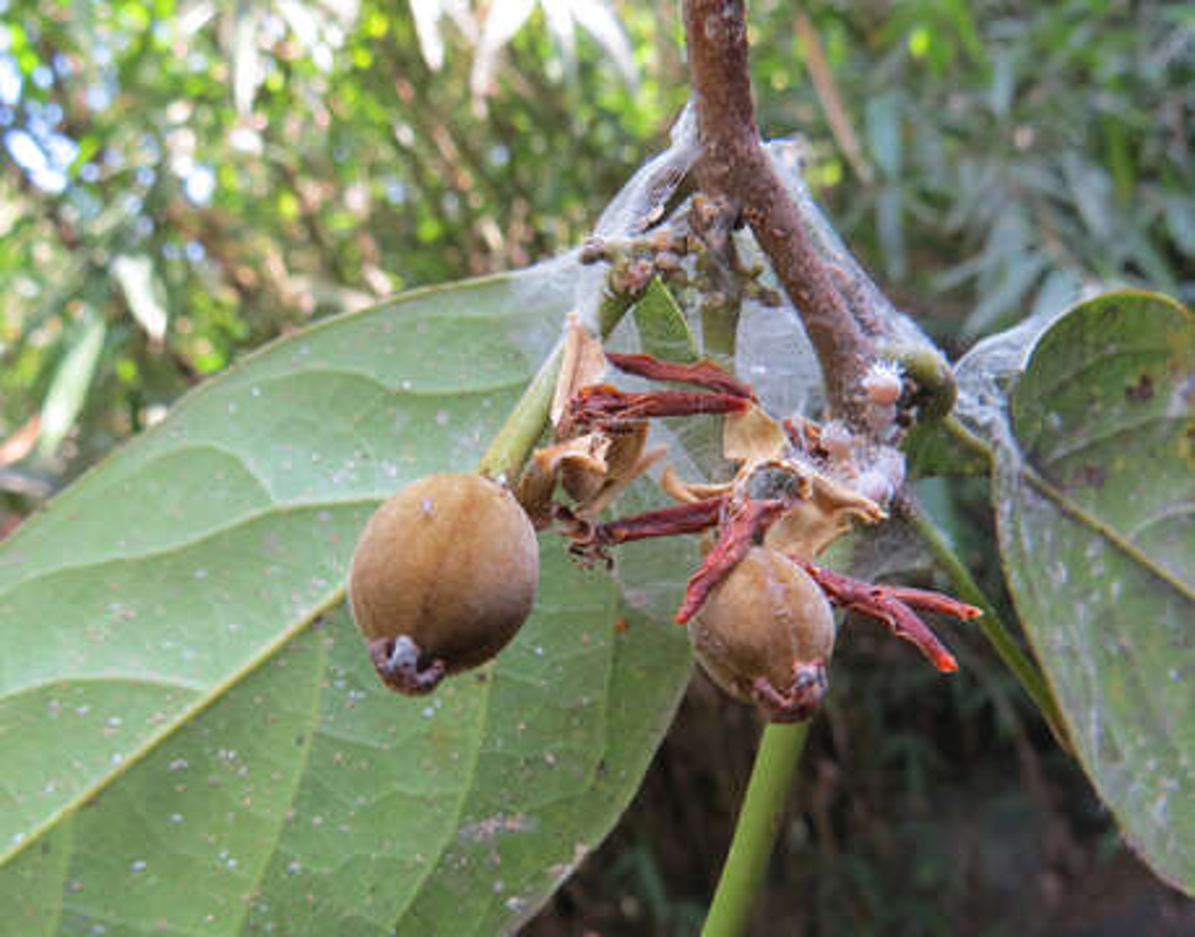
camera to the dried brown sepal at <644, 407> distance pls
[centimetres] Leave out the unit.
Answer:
11.8
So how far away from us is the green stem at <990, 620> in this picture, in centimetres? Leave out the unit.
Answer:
13.8
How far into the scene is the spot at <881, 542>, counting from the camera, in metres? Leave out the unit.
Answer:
0.143
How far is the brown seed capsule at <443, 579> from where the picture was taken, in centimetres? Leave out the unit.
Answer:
11.0
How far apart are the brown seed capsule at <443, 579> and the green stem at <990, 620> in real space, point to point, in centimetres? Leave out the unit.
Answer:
5.2
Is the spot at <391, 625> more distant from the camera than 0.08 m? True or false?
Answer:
True
